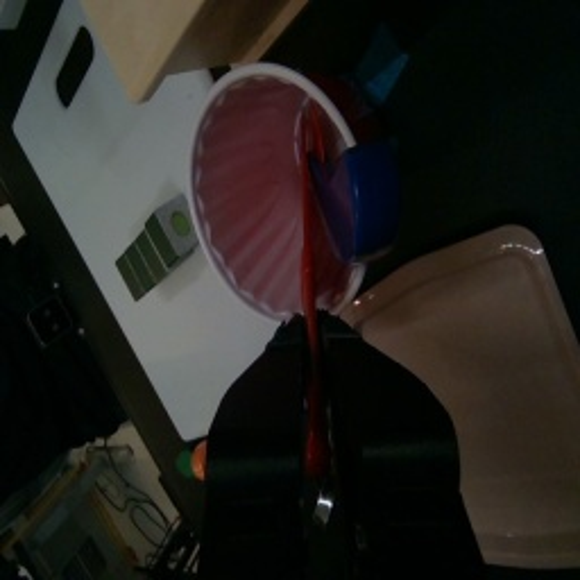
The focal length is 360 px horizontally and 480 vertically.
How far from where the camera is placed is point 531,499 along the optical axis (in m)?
0.230

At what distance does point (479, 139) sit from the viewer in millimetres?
188

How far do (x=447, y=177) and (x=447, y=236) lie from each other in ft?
0.085

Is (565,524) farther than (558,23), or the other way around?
(565,524)

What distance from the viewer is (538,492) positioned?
0.226 meters

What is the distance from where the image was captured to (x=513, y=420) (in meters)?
0.219

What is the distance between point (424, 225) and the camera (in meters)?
0.214

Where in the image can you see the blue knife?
(363, 202)

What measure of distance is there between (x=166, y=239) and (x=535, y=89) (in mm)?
245

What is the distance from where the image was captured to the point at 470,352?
0.219 meters

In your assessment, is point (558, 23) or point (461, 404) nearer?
point (558, 23)

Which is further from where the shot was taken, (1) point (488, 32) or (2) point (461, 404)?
(2) point (461, 404)

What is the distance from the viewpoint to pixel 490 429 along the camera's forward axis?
0.228m

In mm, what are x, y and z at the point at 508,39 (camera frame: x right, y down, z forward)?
(105, -91, 170)

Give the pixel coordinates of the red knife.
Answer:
[306, 229]

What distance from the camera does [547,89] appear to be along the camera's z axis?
16.9 cm

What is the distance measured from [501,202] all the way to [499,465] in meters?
0.131

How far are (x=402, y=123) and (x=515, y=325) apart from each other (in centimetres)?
10.8

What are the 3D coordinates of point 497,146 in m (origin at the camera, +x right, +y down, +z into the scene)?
(0.108, -0.057, 0.185)
